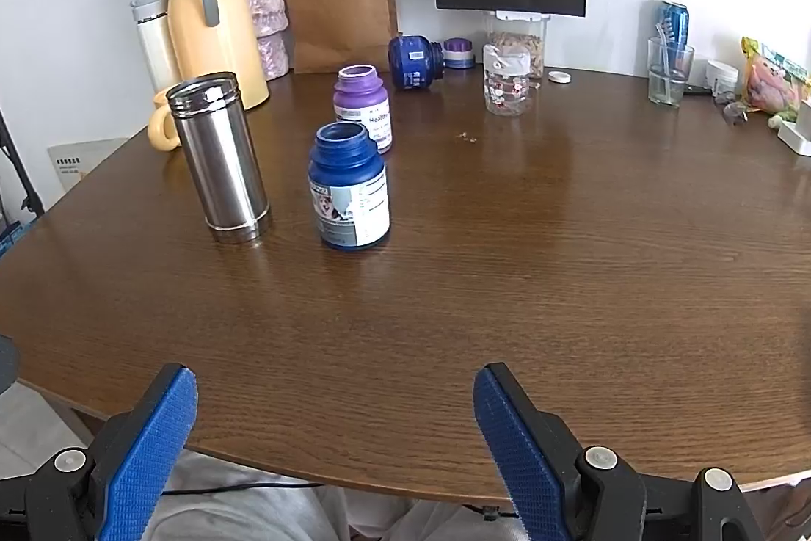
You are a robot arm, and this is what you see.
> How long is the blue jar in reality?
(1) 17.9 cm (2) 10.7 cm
2
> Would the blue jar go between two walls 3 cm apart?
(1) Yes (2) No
2
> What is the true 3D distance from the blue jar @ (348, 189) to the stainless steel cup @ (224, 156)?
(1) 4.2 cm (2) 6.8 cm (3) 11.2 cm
3
